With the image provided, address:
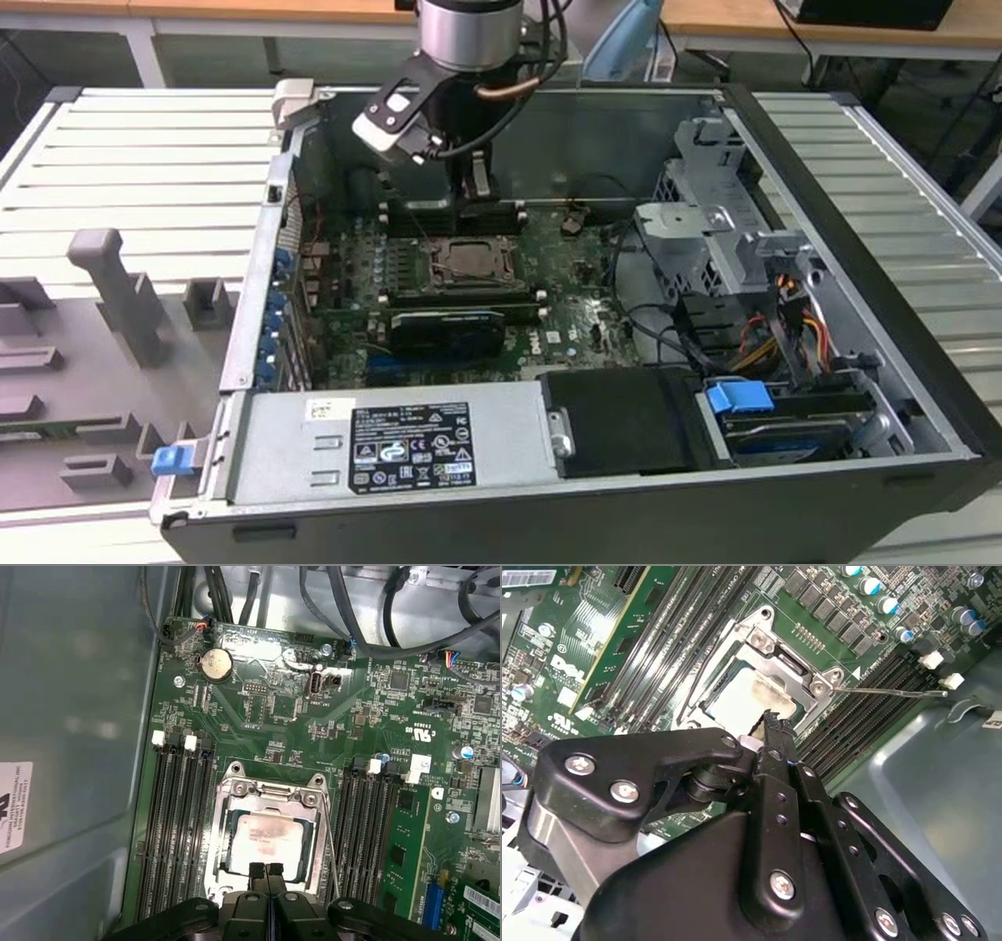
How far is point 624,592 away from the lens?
0.16m

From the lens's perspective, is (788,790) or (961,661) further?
(961,661)

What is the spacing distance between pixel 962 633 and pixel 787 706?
4.27 inches

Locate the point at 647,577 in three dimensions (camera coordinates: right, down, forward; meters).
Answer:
(-0.045, -0.076, 0.135)

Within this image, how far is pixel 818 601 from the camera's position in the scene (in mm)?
166

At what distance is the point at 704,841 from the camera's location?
0.235 ft

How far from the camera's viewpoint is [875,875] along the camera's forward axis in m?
0.08

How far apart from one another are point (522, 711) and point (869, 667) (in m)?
0.22

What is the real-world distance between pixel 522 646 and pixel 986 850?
0.26 meters

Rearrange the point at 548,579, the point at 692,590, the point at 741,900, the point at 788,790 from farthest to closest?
the point at 692,590, the point at 548,579, the point at 788,790, the point at 741,900

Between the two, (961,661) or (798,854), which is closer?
(798,854)

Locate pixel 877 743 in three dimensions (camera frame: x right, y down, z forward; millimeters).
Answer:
(88, -6, 214)

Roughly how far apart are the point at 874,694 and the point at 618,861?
176 mm

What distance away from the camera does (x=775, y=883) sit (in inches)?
2.44

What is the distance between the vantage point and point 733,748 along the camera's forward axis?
115mm

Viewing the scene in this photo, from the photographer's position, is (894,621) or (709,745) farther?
(894,621)

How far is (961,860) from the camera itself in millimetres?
139

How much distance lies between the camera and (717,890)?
0.06m

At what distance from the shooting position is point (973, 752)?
16.3 centimetres

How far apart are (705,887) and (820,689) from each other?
153mm

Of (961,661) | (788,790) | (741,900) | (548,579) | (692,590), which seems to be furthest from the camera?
(961,661)

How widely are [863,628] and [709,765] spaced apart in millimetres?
127

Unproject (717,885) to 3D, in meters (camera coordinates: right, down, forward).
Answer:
(-0.007, 0.027, 0.063)
